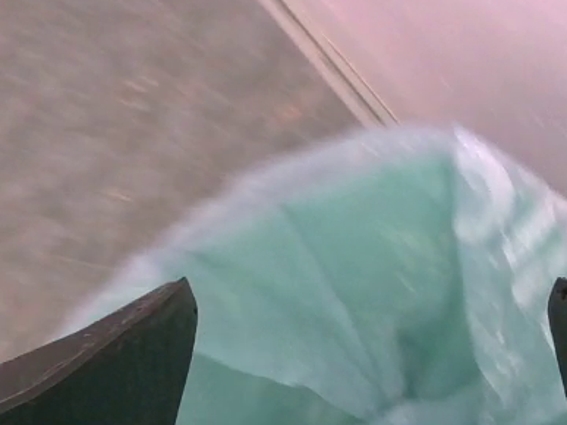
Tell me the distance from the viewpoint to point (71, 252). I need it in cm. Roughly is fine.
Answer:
52 cm
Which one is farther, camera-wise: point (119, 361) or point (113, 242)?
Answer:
point (113, 242)
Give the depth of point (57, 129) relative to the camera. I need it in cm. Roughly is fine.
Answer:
56 cm
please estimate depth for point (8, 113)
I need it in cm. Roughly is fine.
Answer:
57 cm
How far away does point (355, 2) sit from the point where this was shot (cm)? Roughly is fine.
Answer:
50 cm
